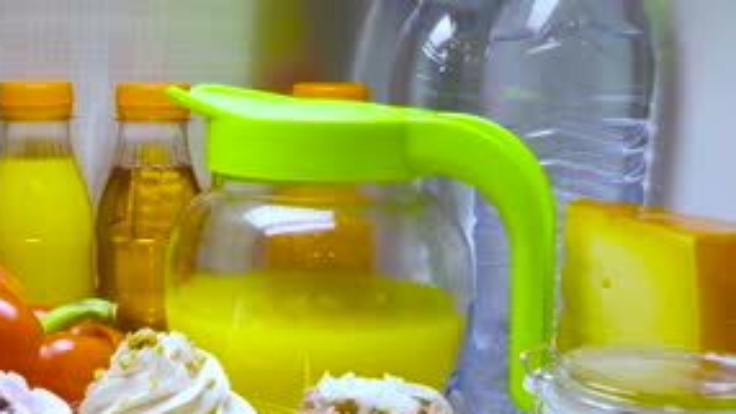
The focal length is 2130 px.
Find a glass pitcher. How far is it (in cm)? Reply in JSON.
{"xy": [361, 245], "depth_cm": 96.0}
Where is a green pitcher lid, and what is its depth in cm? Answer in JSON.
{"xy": [395, 158], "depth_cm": 93.5}
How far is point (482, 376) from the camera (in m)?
1.110
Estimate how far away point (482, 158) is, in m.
0.927
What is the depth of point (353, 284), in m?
0.954
